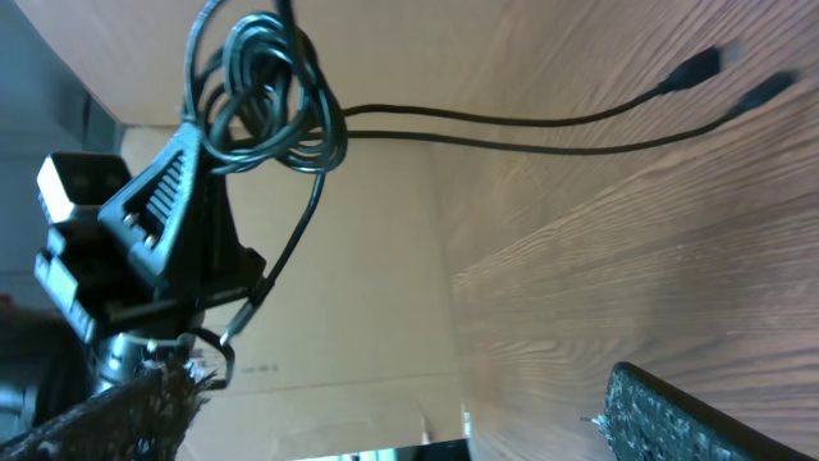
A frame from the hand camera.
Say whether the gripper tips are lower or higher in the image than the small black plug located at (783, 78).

In the image, the gripper tips appear lower than the small black plug located at (783, 78).

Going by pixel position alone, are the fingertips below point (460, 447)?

No.

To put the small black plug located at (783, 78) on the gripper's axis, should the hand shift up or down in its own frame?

Go up.

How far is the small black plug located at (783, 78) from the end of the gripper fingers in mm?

354 millimetres, roughly.

